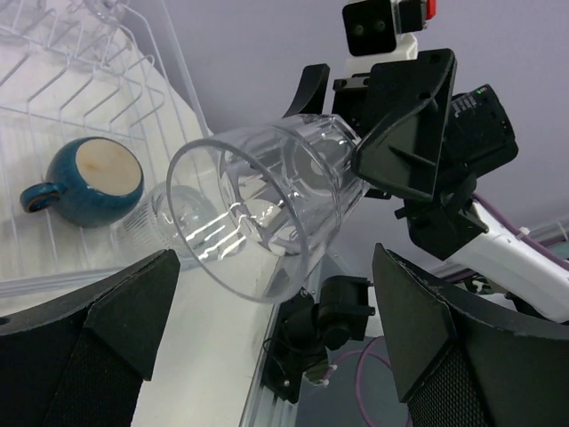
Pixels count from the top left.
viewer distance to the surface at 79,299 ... 9 centimeters
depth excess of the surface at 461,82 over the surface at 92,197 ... 25 centimeters
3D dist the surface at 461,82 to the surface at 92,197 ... 57 centimeters
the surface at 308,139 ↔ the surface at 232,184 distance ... 5 centimeters
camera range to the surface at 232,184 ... 18 centimeters
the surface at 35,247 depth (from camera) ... 33 centimeters
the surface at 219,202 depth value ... 18 centimeters
